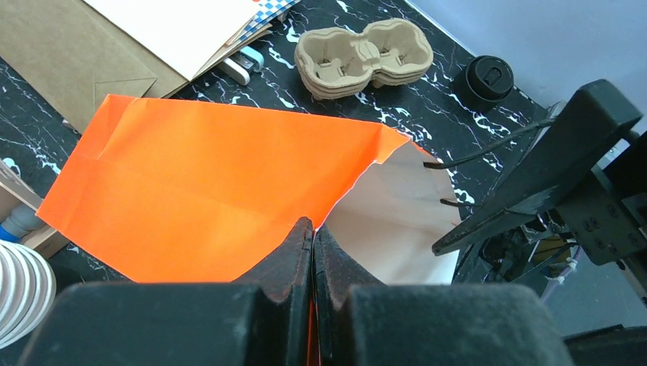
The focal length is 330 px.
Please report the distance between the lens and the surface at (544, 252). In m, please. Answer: about 0.486 m
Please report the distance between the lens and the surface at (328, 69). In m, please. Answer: about 0.521 m
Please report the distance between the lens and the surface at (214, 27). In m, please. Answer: about 0.458 m
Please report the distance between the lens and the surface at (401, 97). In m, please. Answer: about 0.564 m
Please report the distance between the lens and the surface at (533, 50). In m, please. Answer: about 0.605 m
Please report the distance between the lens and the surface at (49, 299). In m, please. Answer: about 0.279 m
